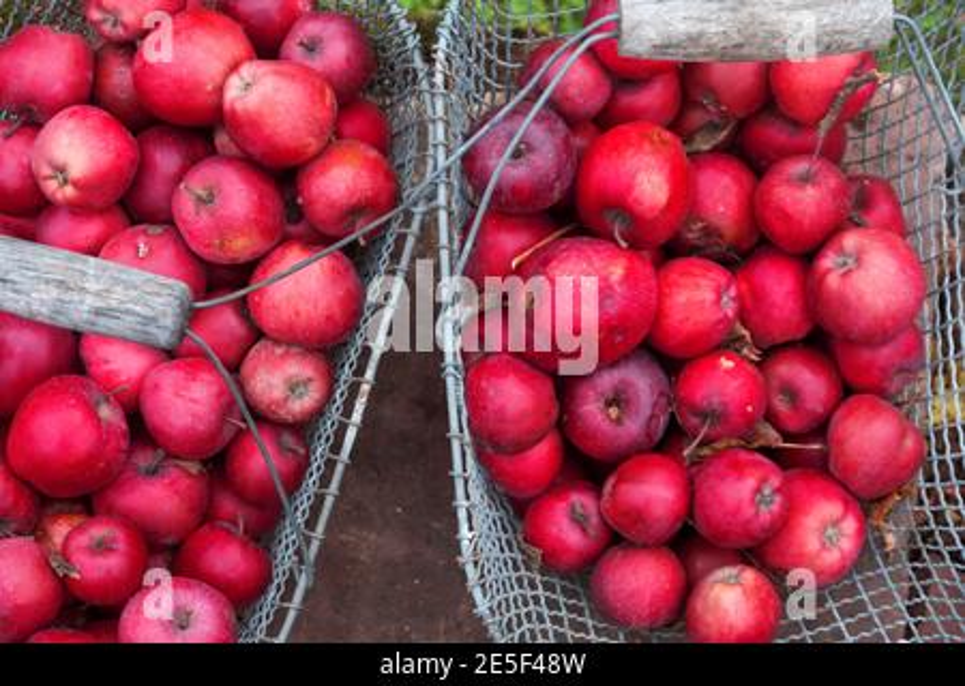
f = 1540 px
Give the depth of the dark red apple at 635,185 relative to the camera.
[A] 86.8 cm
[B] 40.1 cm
A
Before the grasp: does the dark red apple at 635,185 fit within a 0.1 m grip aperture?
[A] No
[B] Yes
B
